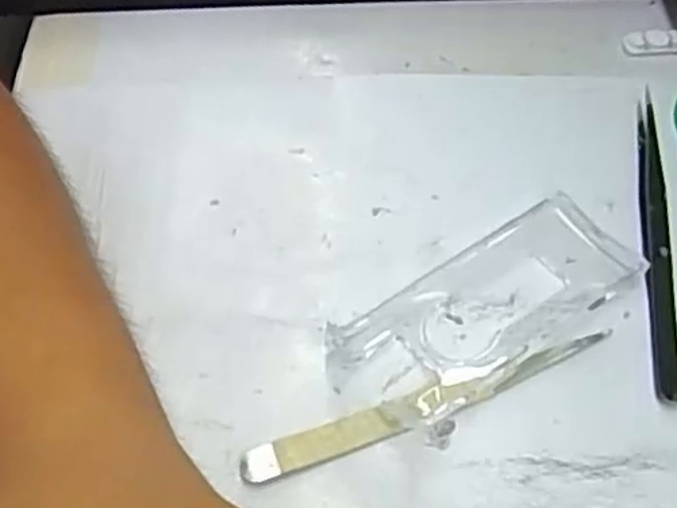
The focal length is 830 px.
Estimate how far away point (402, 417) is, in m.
0.256
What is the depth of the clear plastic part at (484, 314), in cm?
27.8
